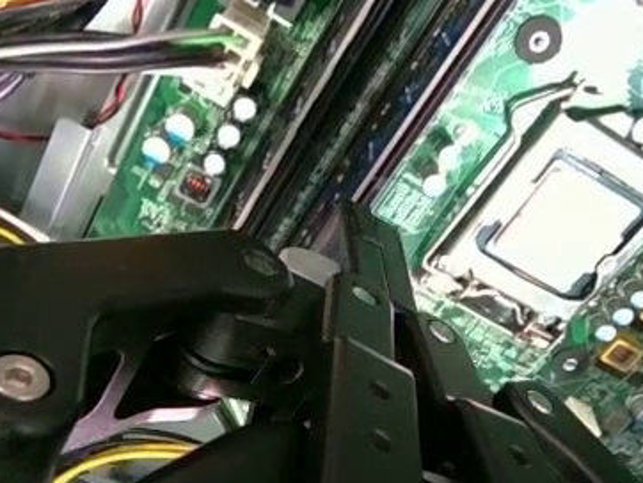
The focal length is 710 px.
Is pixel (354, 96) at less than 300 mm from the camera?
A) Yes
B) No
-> A) Yes
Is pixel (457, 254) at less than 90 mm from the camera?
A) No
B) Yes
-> A) No
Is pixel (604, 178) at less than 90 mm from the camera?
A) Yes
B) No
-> B) No
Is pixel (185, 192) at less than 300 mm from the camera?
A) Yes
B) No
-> A) Yes
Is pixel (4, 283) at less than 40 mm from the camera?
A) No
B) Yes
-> A) No
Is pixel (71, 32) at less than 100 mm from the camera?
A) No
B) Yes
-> A) No
